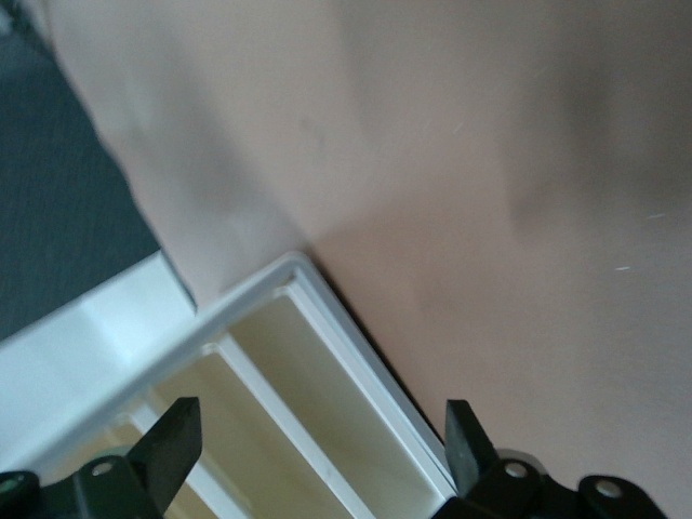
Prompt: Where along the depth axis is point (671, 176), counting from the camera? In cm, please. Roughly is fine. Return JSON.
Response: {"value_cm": 13}

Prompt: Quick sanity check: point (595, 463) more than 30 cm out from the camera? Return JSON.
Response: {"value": false}

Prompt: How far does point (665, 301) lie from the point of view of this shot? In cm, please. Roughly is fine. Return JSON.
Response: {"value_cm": 16}

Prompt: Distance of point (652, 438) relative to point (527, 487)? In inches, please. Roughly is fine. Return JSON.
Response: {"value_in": 6}

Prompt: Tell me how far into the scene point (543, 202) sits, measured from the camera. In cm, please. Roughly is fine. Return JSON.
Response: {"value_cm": 17}

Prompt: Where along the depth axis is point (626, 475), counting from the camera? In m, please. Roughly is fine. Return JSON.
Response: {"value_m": 0.22}

